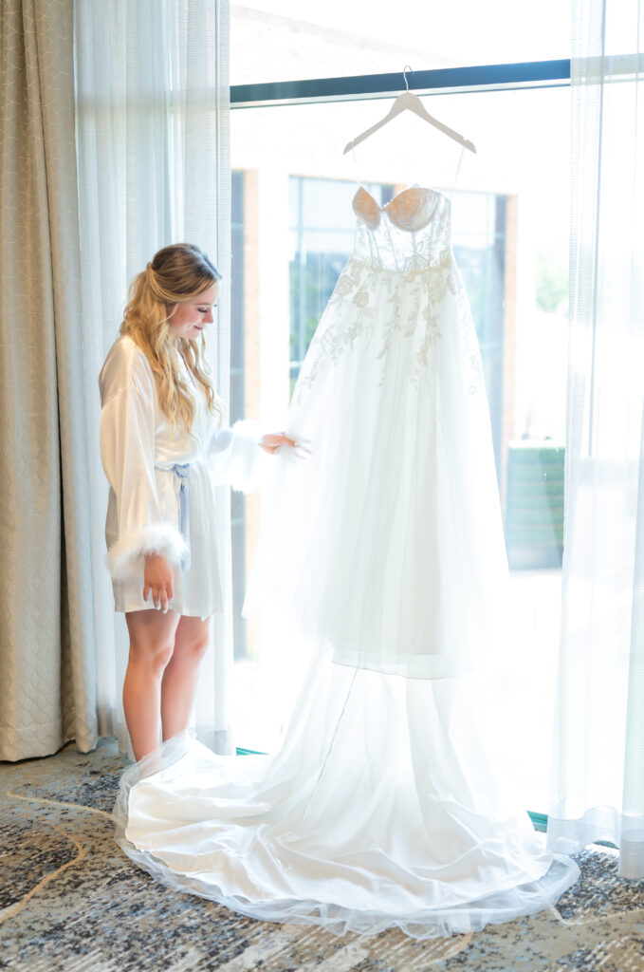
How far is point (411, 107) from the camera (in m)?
2.330
